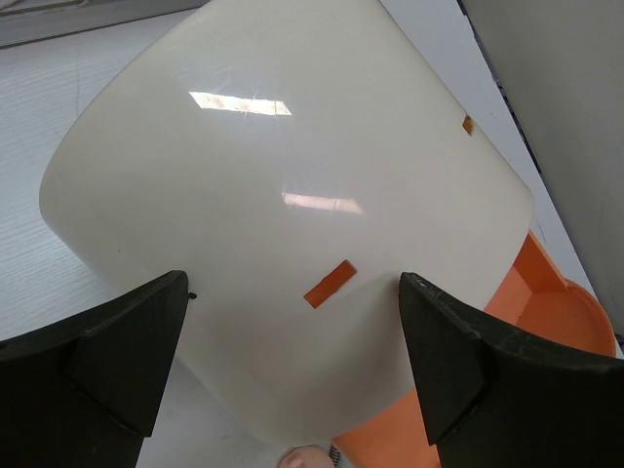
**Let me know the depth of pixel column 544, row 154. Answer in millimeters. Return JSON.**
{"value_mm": 653}

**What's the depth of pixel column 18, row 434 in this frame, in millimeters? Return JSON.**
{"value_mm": 65}

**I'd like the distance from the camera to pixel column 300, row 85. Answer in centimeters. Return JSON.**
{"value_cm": 14.6}

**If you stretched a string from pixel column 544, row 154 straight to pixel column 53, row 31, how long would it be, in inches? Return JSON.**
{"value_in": 28.1}

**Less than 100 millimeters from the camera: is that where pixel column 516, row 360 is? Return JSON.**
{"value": true}

